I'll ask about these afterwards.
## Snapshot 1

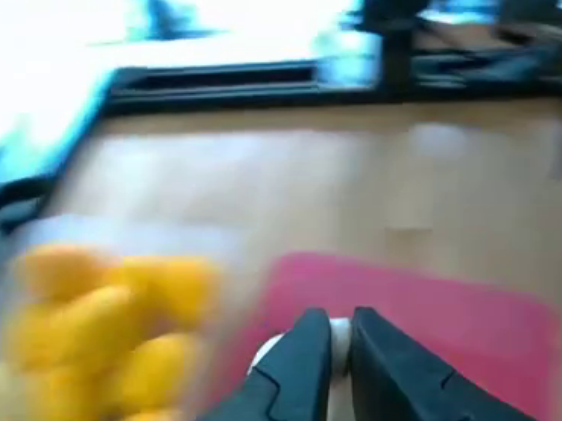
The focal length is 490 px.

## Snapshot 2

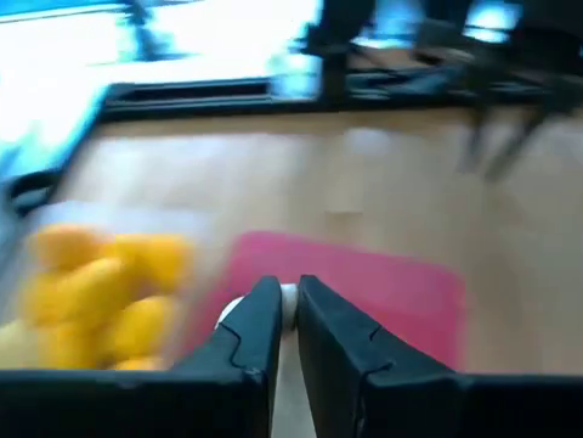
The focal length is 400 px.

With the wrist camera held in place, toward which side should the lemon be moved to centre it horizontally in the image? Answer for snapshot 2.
right
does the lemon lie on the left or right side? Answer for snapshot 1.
left
